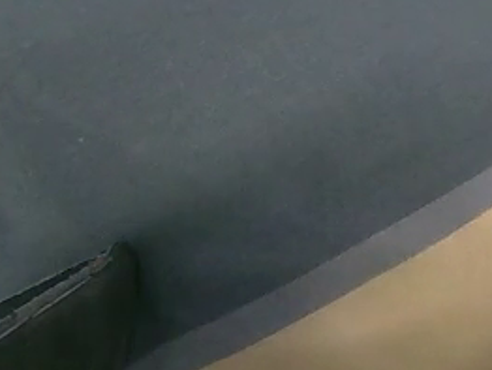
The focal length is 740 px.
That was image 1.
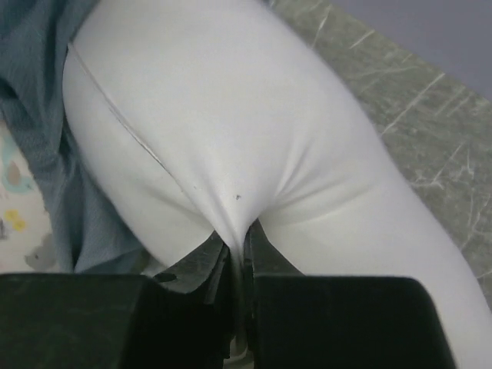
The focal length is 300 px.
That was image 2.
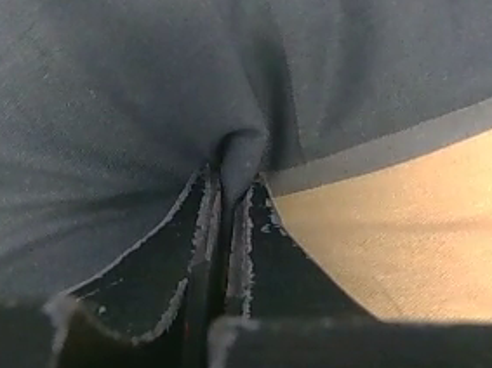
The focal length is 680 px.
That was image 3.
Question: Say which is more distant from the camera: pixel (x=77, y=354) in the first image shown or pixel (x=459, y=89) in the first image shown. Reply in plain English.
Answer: Between pixel (x=77, y=354) in the first image shown and pixel (x=459, y=89) in the first image shown, the object deeper in the scene is pixel (x=459, y=89) in the first image shown.

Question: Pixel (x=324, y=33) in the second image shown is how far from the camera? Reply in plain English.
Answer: Measured from the camera, pixel (x=324, y=33) in the second image shown is 53.7 cm away.

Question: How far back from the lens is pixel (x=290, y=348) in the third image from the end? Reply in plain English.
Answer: The distance from the camera to pixel (x=290, y=348) in the third image from the end is 14.7 cm.

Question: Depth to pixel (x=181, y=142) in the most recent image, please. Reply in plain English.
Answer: The distance from the camera to pixel (x=181, y=142) in the most recent image is 15.0 cm.

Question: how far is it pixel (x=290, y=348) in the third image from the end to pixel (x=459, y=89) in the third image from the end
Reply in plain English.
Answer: The Euclidean distance from pixel (x=290, y=348) in the third image from the end to pixel (x=459, y=89) in the third image from the end measures 6.8 cm.

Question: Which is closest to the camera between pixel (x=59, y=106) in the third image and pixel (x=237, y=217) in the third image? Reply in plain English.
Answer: In the depth comparison of pixel (x=59, y=106) in the third image and pixel (x=237, y=217) in the third image, the closer one is pixel (x=237, y=217) in the third image.

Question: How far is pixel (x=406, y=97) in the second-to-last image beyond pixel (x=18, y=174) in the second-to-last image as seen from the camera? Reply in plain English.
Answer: Behind pixel (x=18, y=174) in the second-to-last image, at a greater camera distance, sits pixel (x=406, y=97) in the second-to-last image, by 17.4 cm.

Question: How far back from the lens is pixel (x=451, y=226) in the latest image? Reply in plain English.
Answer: Pixel (x=451, y=226) in the latest image sits 15.8 cm from the camera.

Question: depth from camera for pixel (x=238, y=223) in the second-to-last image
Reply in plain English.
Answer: The picture puts pixel (x=238, y=223) in the second-to-last image at a depth of 12.9 cm.

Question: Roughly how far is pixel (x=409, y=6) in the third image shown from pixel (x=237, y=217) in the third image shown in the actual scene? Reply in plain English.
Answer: As the crow flies, pixel (x=409, y=6) in the third image shown to pixel (x=237, y=217) in the third image shown is 7.8 cm.

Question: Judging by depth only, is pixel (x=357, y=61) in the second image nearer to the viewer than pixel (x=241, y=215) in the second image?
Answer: no

